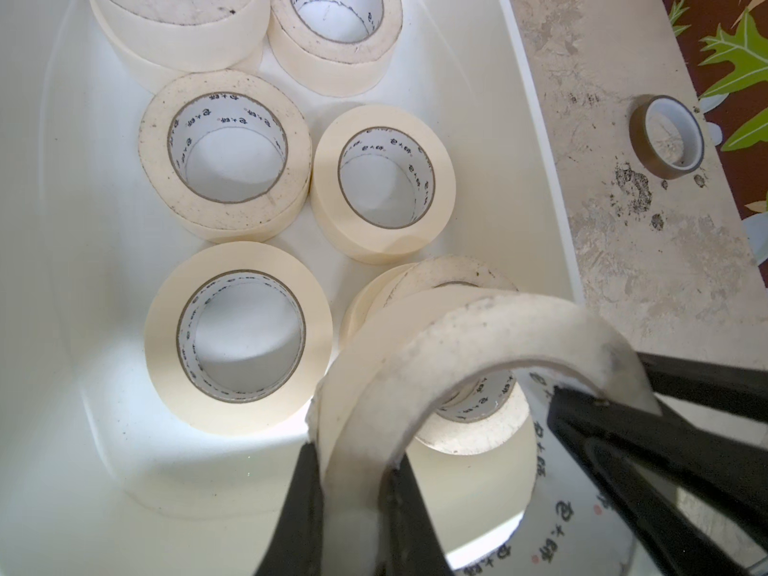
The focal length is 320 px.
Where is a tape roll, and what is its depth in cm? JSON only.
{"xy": [233, 380], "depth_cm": 23.6}
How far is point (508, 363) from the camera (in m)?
0.084
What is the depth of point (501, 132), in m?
0.251
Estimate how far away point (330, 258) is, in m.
0.268
